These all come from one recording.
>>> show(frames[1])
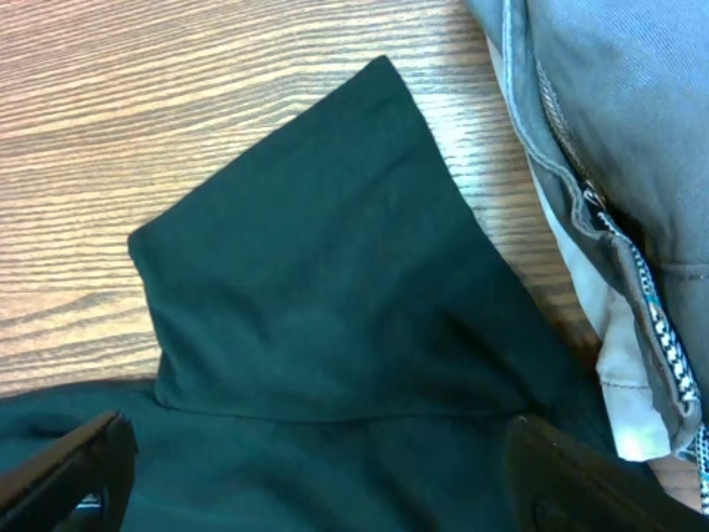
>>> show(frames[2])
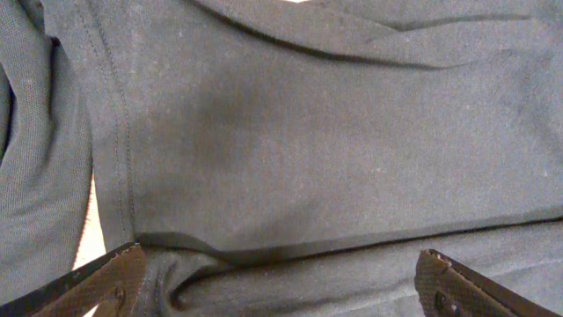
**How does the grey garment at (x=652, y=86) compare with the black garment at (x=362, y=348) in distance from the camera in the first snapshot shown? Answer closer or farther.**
Closer

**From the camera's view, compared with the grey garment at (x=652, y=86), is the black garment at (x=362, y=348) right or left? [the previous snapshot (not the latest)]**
Left

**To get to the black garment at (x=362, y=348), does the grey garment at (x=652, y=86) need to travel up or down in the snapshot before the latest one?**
Down

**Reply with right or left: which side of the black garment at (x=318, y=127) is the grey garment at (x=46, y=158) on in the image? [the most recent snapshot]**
Left

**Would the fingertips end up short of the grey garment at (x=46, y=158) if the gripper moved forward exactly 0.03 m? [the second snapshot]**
Yes

